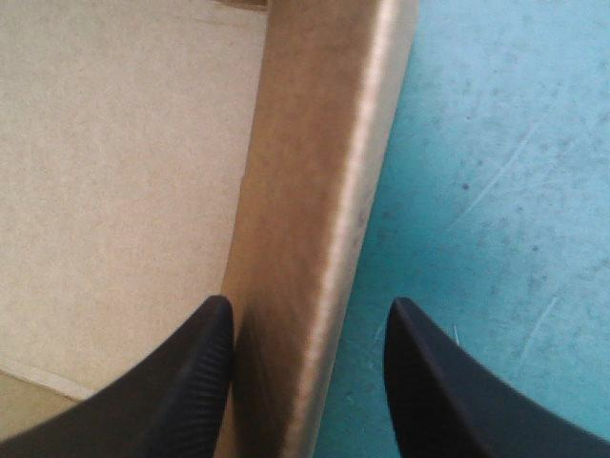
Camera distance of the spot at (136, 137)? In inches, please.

7.5 inches

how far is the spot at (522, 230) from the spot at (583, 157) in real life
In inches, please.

1.2 inches

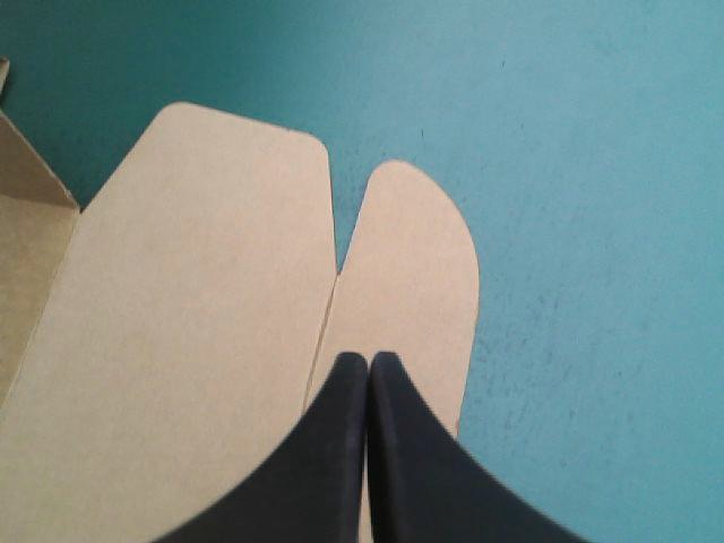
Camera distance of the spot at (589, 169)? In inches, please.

16.3 inches

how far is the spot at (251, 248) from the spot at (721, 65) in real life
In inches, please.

15.2 inches

